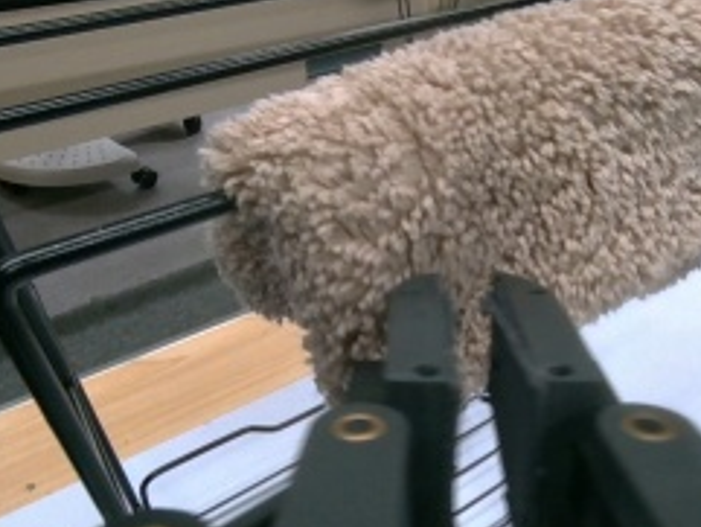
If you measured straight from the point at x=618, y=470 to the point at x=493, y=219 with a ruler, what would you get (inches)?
2.3 in
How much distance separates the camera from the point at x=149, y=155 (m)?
1.904 m
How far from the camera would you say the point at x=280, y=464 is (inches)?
14.6 in
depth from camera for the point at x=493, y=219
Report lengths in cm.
10.9 cm
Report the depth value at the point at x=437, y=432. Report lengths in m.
0.077 m
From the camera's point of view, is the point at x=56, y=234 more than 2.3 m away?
No
